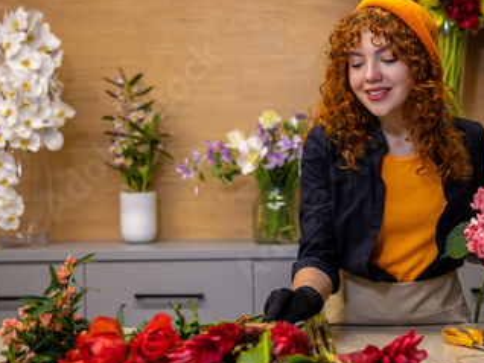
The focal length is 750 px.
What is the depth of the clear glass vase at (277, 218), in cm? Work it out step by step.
Endpoints: (276, 187), (276, 244)
Physical span ≈ 22.1 cm
Apparent span = 244 - 187 = 57 px
Depth = focal length · physical span / apparent span = 750 · 22.1 / 57 = 290.8 cm
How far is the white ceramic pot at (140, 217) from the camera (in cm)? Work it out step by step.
Endpoints: (139, 192), (139, 243)
Physical span ≈ 20.3 cm
Apparent span = 243 - 192 = 51 px
Depth = focal length · physical span / apparent span = 750 · 20.3 / 51 = 298.5 cm
